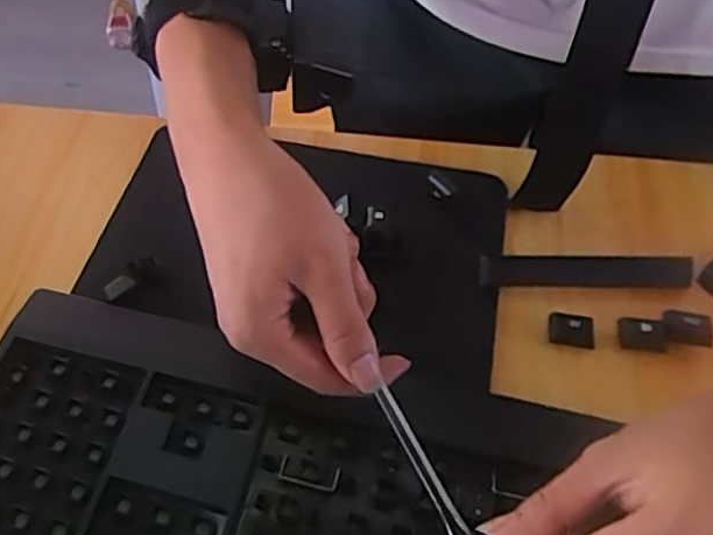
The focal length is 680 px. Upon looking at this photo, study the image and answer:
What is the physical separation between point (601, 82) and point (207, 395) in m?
0.261

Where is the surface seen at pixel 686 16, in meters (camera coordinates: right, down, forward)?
(0.172, -0.133, 0.398)

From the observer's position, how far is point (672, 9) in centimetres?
39.8

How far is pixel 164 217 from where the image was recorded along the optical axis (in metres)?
0.404

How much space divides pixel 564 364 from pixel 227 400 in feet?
0.590

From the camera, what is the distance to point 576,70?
1.254ft

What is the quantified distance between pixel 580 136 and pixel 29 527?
344 mm

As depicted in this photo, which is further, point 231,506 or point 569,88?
point 569,88

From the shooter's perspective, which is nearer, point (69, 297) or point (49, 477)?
point (49, 477)

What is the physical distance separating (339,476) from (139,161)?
25.6 cm

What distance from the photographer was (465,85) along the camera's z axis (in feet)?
1.647

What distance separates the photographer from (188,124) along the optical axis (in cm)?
28.8

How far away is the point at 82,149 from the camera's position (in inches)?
17.77

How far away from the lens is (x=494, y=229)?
17.75 inches

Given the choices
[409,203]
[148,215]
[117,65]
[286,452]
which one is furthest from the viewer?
[117,65]

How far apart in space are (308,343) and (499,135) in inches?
13.61

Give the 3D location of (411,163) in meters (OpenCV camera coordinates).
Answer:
(0.033, -0.068, 0.460)

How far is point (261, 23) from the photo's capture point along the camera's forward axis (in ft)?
1.035

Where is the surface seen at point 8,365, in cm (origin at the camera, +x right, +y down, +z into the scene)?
(-18.1, 5.1, 32.9)

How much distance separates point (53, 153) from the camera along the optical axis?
0.448m

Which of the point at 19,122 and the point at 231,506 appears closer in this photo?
the point at 231,506

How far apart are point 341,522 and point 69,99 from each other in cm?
149.0

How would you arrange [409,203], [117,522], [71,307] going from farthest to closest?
[409,203] → [71,307] → [117,522]
